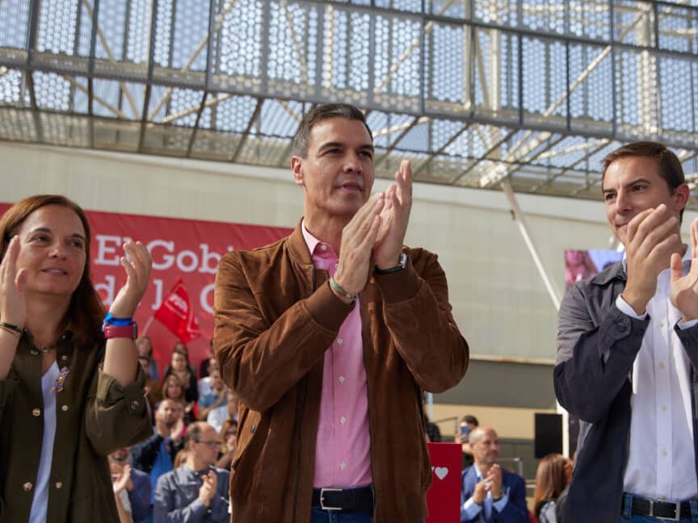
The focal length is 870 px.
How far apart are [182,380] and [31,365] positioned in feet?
23.0

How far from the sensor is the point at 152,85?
27.0 ft

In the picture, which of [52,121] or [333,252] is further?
[52,121]

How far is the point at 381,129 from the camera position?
9.17m

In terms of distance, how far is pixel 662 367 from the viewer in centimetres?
249

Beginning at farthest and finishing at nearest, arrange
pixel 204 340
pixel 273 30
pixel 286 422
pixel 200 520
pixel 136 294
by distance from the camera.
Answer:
1. pixel 204 340
2. pixel 273 30
3. pixel 200 520
4. pixel 136 294
5. pixel 286 422

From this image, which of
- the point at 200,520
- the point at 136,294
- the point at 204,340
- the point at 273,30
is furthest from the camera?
the point at 204,340

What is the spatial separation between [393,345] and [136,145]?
812 centimetres

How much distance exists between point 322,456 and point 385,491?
18cm

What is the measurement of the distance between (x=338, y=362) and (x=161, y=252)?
849 cm

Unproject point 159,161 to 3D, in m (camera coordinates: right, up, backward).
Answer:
(-2.80, 1.48, -12.93)

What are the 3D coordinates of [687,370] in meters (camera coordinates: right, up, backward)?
(0.97, -0.31, -2.47)

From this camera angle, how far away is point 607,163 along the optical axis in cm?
274

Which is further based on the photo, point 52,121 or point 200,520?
point 52,121

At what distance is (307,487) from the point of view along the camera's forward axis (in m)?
2.10

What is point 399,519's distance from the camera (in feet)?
6.92

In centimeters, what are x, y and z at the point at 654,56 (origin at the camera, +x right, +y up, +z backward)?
(337, 226, -949)

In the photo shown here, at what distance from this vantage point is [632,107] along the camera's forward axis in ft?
30.8

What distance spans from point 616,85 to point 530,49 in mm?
1039

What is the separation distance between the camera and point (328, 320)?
206 centimetres

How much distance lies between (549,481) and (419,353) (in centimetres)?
563

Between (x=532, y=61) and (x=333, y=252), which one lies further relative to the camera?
(x=532, y=61)

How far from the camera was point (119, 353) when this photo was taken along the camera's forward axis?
2534mm
